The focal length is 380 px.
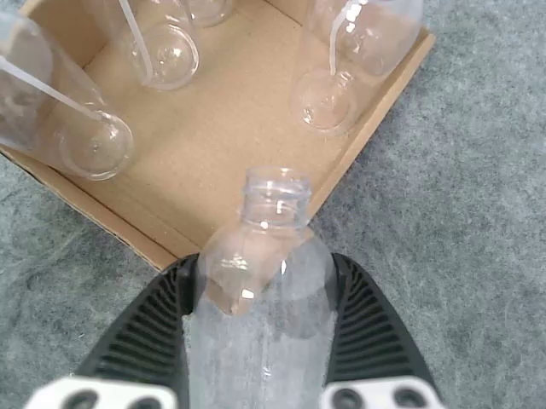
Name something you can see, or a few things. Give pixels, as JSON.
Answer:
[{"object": "clear bottle", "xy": [260, 333]}]

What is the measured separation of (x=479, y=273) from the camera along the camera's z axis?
0.22m

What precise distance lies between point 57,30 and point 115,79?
3.9 cm

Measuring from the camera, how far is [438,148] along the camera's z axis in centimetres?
22.9

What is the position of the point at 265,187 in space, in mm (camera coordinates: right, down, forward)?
(-5, -6, 124)

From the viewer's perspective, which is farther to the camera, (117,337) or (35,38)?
(35,38)

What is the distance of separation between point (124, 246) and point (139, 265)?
1.3 cm

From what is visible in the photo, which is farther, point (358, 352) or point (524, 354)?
point (524, 354)

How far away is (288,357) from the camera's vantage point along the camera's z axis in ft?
0.38

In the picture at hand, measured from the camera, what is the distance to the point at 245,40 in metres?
0.23

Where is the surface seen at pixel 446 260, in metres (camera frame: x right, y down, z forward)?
(0.094, 0.031, 0.218)

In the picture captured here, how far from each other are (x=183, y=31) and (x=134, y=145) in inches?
2.85

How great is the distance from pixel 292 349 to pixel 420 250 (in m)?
0.13

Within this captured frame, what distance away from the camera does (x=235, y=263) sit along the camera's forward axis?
0.12m

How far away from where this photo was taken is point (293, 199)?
12.4 cm

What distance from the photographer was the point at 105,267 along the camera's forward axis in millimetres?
205

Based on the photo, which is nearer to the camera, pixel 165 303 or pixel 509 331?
pixel 165 303

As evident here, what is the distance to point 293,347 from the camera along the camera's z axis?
0.12 meters
